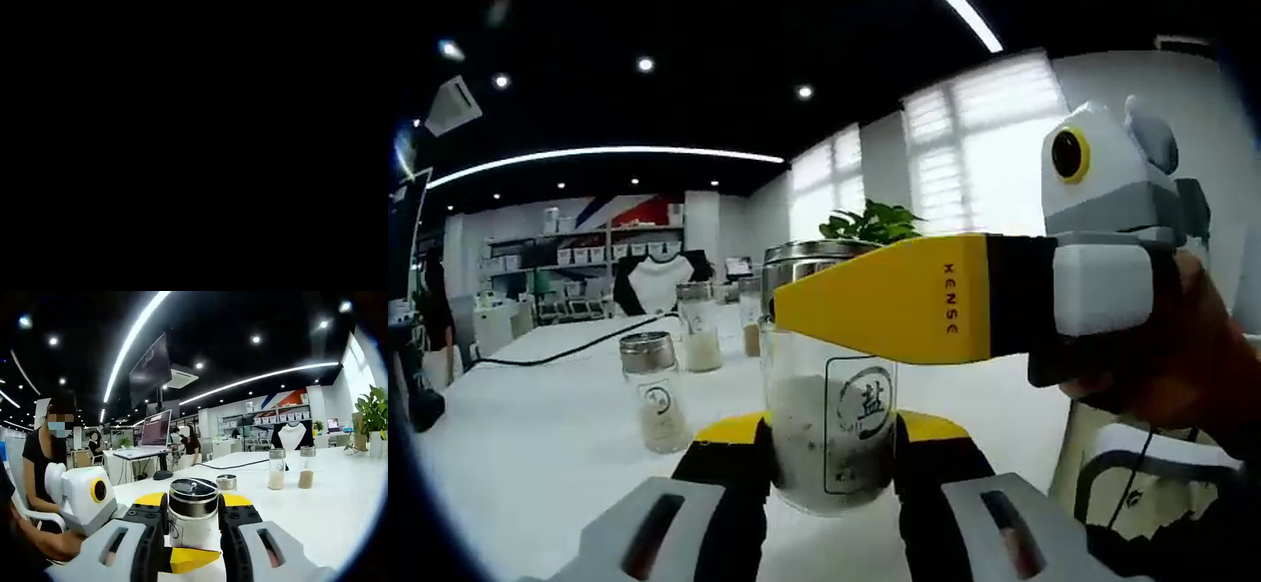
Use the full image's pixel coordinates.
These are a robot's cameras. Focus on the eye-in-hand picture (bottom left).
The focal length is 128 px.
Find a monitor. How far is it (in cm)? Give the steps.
Pixel: (156, 428)
Opposite edges: (153, 445), (157, 413)
Span in pixels = √((157 - 153)² + (445 - 413)²) = 32 px
Actual span ≈ 21.7 cm
Depth = focal length · actual span / span in pixels = 128 · 21.7 / 32 = 86.8 cm
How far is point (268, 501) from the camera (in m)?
0.255
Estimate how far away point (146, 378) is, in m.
0.767
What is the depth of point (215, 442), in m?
3.602
